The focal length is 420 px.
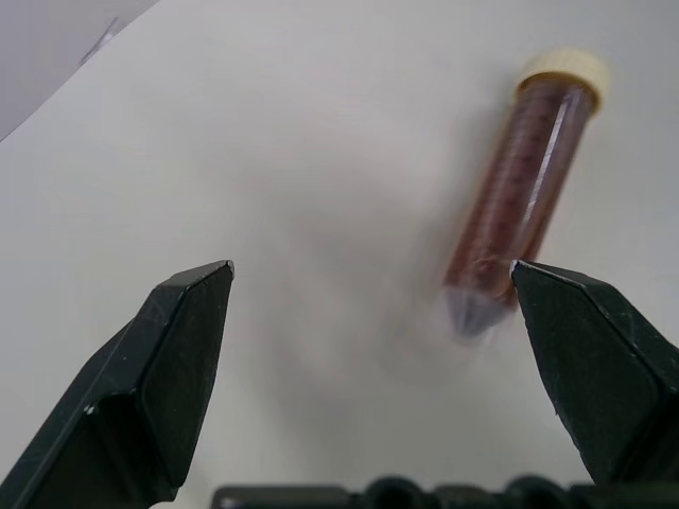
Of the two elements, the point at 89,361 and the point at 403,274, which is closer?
the point at 89,361

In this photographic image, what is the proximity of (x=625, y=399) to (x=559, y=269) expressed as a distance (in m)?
0.031

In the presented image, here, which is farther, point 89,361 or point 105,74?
point 105,74

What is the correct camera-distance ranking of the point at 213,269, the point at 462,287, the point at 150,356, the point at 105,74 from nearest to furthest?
the point at 150,356, the point at 213,269, the point at 462,287, the point at 105,74

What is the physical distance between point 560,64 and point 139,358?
17.0 centimetres

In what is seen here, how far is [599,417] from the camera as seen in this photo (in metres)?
0.071

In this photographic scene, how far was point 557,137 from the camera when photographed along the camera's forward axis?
150 mm

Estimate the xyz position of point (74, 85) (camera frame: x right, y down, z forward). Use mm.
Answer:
(-164, -107, 258)

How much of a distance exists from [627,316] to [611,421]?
0.018m

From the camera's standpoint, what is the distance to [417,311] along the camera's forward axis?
15.9 centimetres

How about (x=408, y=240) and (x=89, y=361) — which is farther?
(x=408, y=240)

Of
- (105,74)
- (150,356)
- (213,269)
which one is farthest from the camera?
(105,74)

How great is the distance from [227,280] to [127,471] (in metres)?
0.046

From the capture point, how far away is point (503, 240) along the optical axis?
0.146m

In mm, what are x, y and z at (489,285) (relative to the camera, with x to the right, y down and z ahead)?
(53, 10, 146)

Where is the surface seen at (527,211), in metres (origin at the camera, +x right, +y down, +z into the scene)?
(0.067, -0.016, 0.146)

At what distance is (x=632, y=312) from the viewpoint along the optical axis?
7.0cm

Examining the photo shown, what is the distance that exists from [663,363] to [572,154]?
0.113 meters

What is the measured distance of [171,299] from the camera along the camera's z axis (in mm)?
73

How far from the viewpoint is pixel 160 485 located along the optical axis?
0.067 meters

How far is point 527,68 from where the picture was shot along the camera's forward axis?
0.163 metres

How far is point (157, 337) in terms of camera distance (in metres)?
0.065
